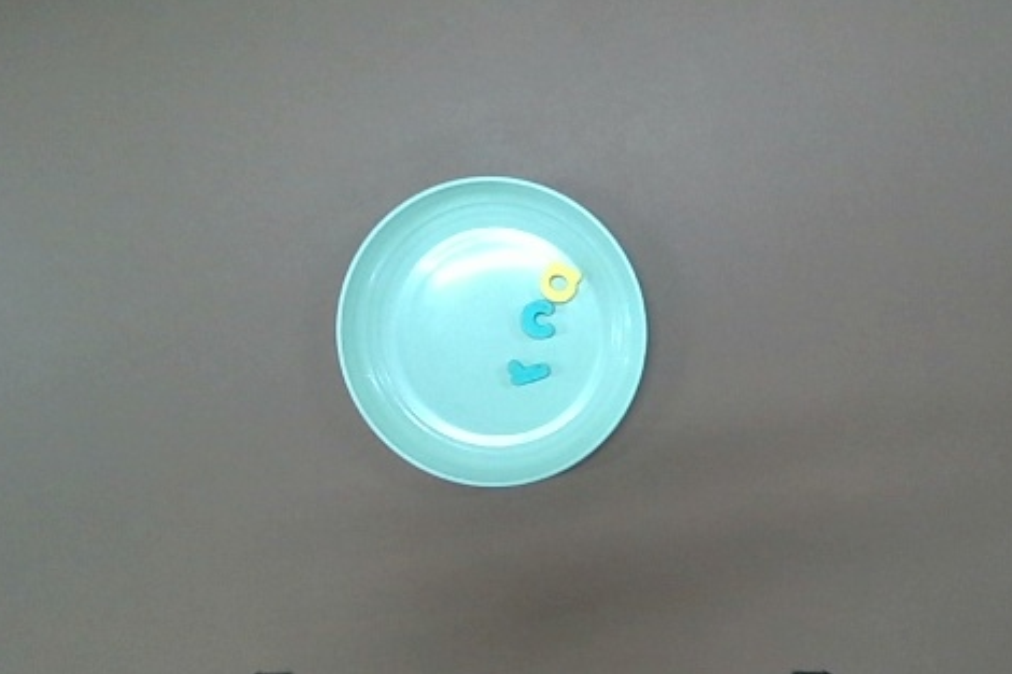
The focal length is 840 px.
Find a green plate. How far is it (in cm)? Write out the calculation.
Position in the image: (489, 386)
Endpoints: (336, 331), (647, 331)
Size in the image = 647 - 336 = 311 px
True size: about 19.8 cm
Distance from the camera = focal length * true size / size in the image = 840 * 19.8 / 311 = 53.5 cm
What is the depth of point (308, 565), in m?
0.572
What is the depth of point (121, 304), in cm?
55.2
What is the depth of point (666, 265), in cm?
55.4
